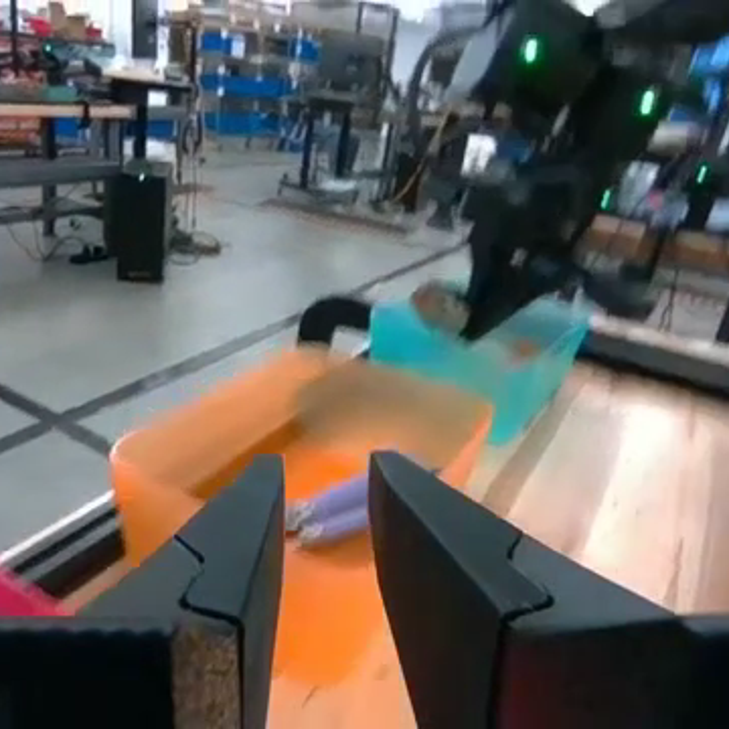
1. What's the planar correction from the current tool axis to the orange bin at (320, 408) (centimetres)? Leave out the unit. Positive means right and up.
(1.9, -10.9)
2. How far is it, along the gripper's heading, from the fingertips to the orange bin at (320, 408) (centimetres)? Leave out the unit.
28.8
